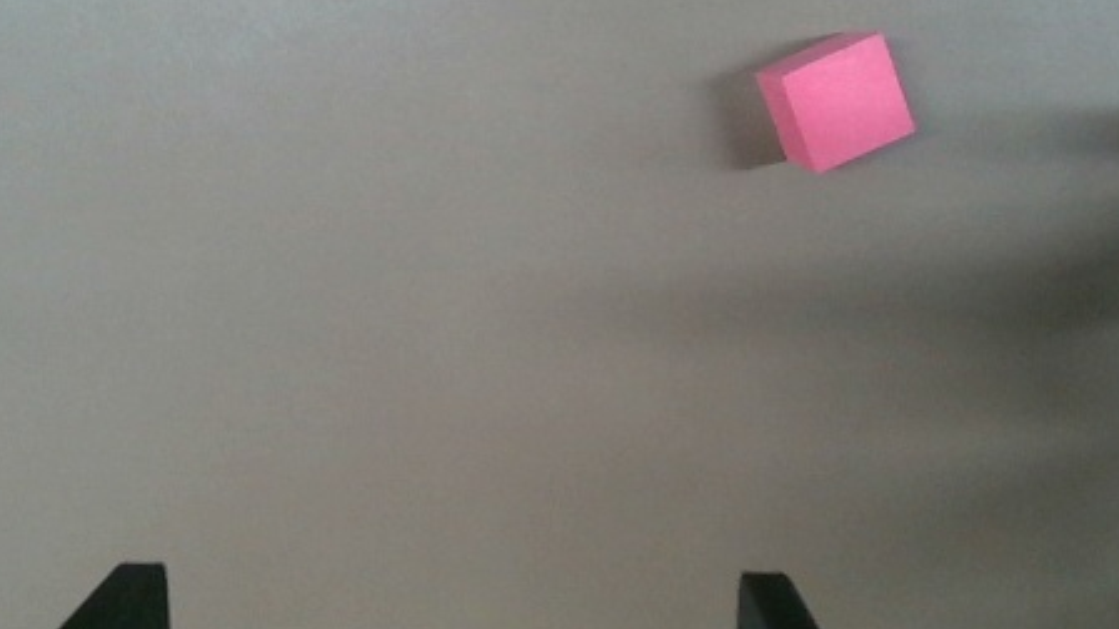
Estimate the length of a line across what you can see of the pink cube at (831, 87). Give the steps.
True size ≈ 6.5 cm
Edge pixels: (815, 45), (858, 155)
Size in the image = sqrt((858 - 815)^2 + (155 - 45)^2) = 118 px
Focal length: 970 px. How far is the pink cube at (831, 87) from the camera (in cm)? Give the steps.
Distance = focal length * true size / size in the image = 970 * 6.5 / 118 = 53.4 cm
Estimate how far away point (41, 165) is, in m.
0.608
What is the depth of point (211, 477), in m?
0.655
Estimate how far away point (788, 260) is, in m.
0.615
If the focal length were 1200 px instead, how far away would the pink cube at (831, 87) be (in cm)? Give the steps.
Distance = focal length * true size / size in the image = 1200 * 6.5 / 118 = 66.1 cm
